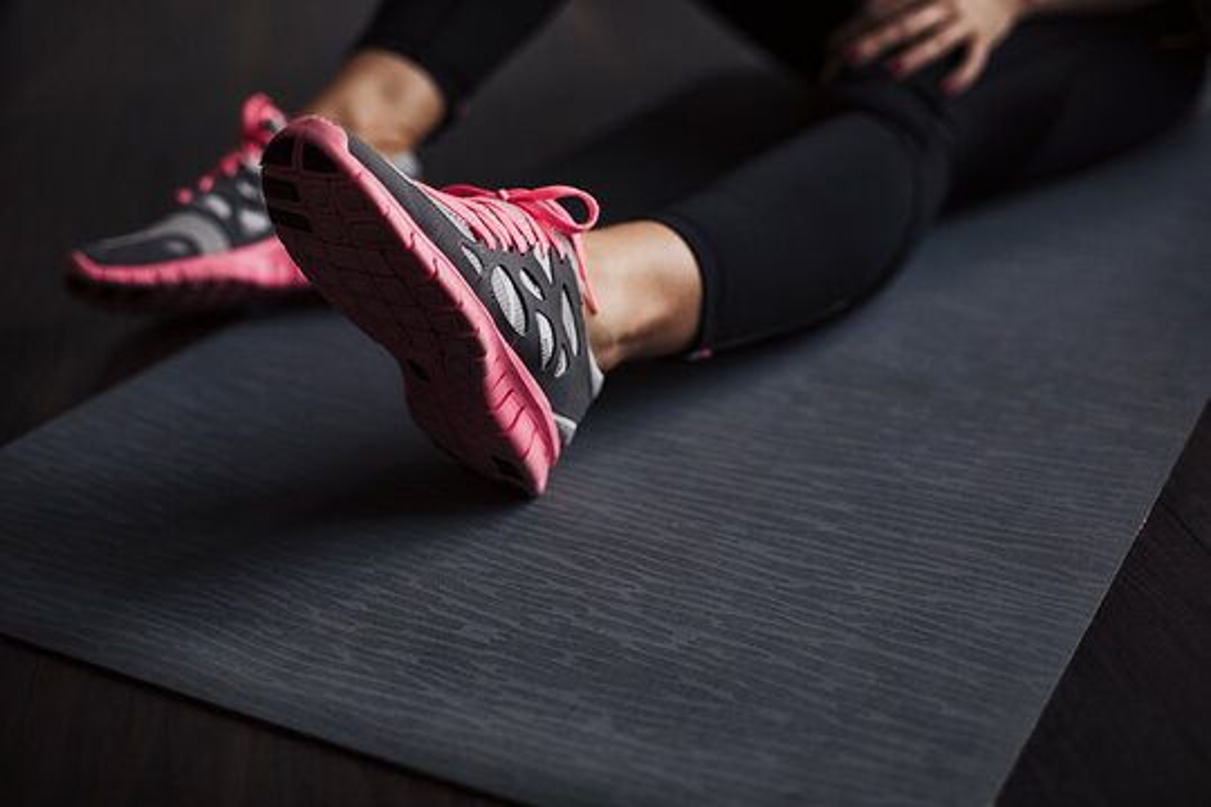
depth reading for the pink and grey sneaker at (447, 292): 39.6 inches
